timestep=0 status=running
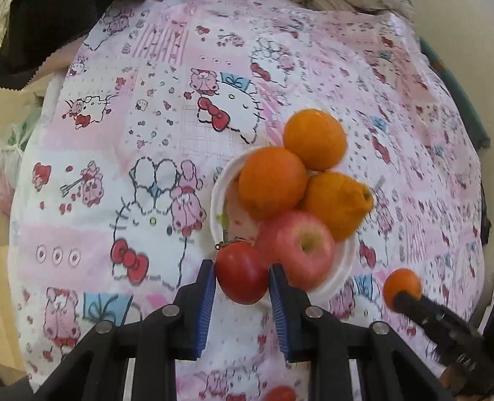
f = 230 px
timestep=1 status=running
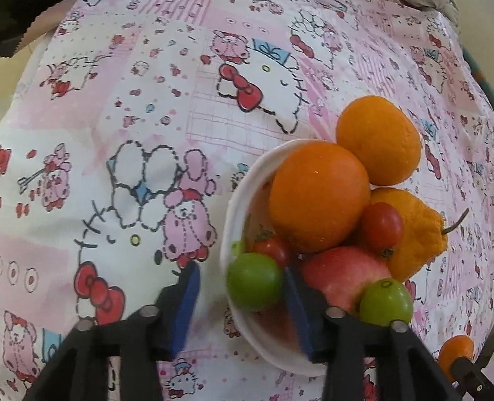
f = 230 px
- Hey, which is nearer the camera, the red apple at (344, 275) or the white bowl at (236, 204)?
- the red apple
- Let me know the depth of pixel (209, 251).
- 14.7 centimeters
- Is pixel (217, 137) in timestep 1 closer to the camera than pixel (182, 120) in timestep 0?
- yes
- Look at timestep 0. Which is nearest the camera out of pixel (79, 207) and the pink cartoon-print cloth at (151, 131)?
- pixel (79, 207)
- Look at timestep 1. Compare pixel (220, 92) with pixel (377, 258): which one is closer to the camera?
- pixel (377, 258)
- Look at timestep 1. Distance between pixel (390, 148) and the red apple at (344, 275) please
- 10.0 centimeters
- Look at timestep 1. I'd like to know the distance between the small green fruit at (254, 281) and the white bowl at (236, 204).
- 5.2 centimeters
